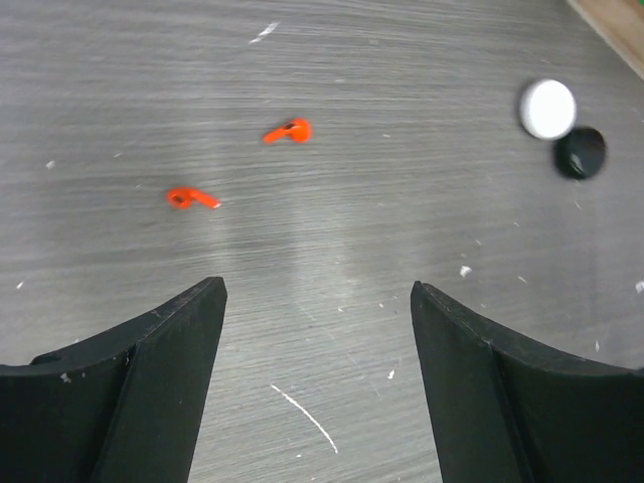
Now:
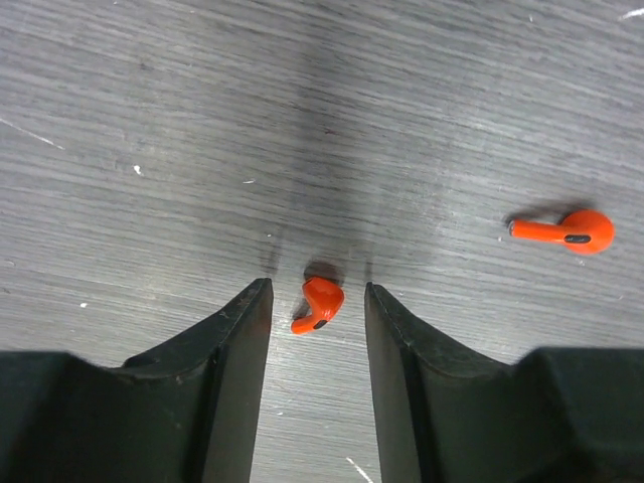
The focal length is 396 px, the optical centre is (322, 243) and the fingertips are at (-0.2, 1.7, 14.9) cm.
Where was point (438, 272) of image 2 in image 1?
[245, 181]
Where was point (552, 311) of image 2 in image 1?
[321, 187]
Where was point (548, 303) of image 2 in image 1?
[315, 182]
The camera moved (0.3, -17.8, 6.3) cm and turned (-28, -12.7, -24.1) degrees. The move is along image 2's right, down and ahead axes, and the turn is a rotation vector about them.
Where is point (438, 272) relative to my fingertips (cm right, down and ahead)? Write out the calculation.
Same point in image 1: (245, 181)
Lens distortion: small
Corrected for the turn = (245, 181) rotated by (28, 12.7, 24.1) degrees = (412, -61)
Disparity in y = -61 - 272 = -333 px
Pixels from centre = -61 - 243 = -304 px
Depth = (focal length · move down - pixels from centre · move ahead) / disparity = (396 · (-17.8) - (-304) · 6.3) / (-333) = (-7048.8 - (-1915.2)) / (-333) = -5133.6 / (-333) = 15.4 cm
Right of the camera = (x - centre x) · depth / focal length = (438 - 322) · 15.4 / 396 = 4.5 cm
Down from the camera = (y - centre y) · depth / focal length = (272 - 243) · 15.4 / 396 = 1.1 cm
From the fingertips = (right, down, depth) - fingertips = (4.5, 1.1, 15.4) - (-0.2, 1.7, 14.9) = (4.7, -0.6, 0.5) cm
Between the fingers? maybe
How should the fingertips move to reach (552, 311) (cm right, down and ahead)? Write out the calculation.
Same point in image 1: (321, 187)
Lens distortion: small
Corrected for the turn = (321, 187) rotated by (28, 12.7, 24.1) degrees = (497, -18)
Disparity in y = -18 - 311 = -329 px
Pixels from centre = -18 - 243 = -261 px
Depth = (focal length · move down - pixels from centre · move ahead) / disparity = (396 · (-17.8) - (-261) · 6.3) / (-329) = (-7048.8 - (-1644.3)) / (-329) = -5404.5 / (-329) = 16.4 cm
Right of the camera ≈ 9.7 cm
Down from the camera ≈ 2.9 cm
From the fingertips = (right, down, depth) - fingertips = (9.7, 2.9, 16.4) - (-0.2, 1.7, 14.9) = (9.9, 1.2, 1.5) cm
Between the fingers? no
